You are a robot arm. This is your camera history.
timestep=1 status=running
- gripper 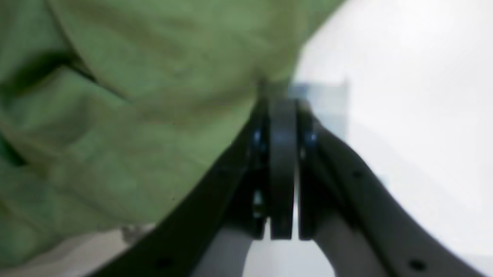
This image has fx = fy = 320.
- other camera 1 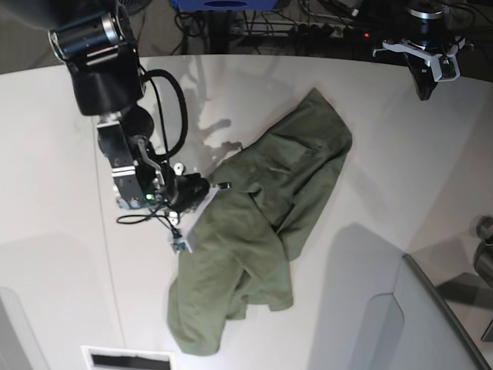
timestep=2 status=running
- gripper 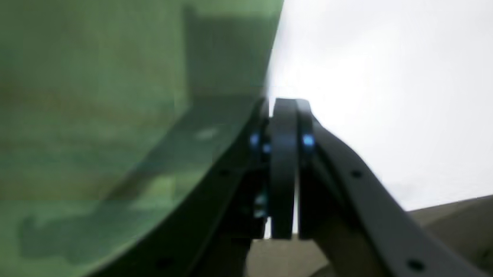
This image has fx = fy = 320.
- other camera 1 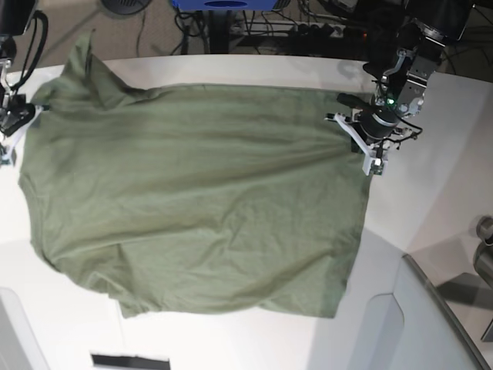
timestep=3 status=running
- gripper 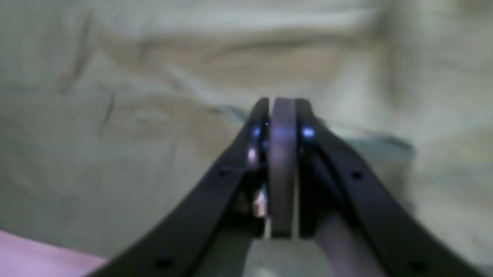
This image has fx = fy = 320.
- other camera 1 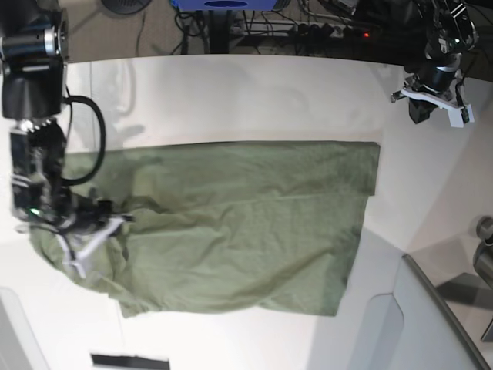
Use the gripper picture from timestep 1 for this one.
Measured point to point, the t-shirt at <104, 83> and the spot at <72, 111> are 0.024 m apart.
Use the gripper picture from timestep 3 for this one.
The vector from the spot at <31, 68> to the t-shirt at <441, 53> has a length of 0.271 m.
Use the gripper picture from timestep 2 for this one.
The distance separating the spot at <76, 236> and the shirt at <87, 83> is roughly 0.077 m.
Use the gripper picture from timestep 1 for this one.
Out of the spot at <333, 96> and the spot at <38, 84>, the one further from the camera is the spot at <38, 84>.
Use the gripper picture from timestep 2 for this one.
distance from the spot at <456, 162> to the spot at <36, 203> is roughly 0.203 m
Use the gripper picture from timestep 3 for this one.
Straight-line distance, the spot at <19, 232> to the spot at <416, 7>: 0.330 m.
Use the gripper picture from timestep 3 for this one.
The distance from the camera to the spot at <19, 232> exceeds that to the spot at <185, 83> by 0.075 m.
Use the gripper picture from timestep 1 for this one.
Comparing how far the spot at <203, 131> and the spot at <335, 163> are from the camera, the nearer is the spot at <335, 163>.
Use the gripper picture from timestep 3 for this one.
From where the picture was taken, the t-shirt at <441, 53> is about 0.152 m away.
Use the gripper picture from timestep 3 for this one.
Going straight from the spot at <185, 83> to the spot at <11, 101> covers 0.148 m.
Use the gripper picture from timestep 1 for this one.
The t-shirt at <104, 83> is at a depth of 0.142 m.
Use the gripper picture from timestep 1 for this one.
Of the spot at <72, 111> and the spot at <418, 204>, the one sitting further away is the spot at <72, 111>.
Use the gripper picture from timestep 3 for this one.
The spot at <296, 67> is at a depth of 0.182 m.
